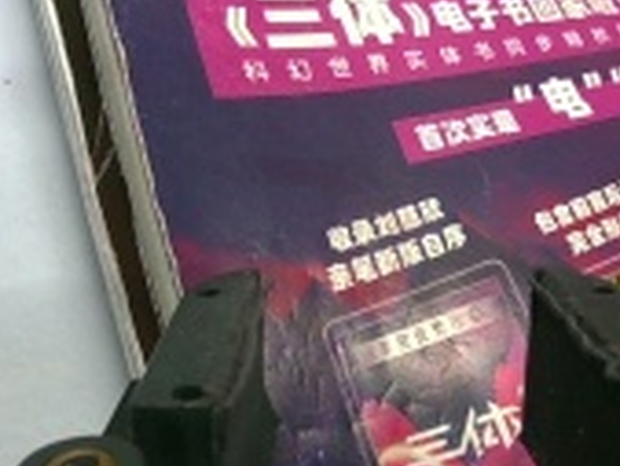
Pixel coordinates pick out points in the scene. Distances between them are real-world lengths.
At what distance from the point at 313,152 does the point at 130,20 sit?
0.132ft

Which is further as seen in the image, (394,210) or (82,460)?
(394,210)

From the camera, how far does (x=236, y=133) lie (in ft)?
0.468

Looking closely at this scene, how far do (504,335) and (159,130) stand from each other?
2.79 inches

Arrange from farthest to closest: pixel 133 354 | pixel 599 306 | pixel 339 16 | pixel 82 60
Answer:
pixel 339 16, pixel 82 60, pixel 133 354, pixel 599 306

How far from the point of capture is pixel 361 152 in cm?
15.3

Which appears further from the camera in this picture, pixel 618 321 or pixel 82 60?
pixel 82 60

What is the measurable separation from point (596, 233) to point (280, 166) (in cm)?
6.9

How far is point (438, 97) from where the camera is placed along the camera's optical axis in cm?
16.8

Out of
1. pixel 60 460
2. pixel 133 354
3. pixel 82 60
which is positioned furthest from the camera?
pixel 82 60

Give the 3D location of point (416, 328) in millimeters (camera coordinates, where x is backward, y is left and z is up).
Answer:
(-138, -19, -17)

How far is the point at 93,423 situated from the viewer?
12.3 centimetres

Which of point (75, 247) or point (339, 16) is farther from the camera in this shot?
point (339, 16)

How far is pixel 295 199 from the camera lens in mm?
141

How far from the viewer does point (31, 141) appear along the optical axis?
5.73 inches

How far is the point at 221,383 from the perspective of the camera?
0.073m

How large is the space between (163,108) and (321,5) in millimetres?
48

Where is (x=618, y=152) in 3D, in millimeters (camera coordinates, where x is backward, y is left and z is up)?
(-180, -70, 18)

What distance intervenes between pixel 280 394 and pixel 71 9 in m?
0.081

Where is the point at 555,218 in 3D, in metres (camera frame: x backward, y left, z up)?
(-0.162, -0.051, 0.003)

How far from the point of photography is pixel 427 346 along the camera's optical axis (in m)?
0.137

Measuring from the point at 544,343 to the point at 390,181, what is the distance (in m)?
0.064

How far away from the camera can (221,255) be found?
0.426ft
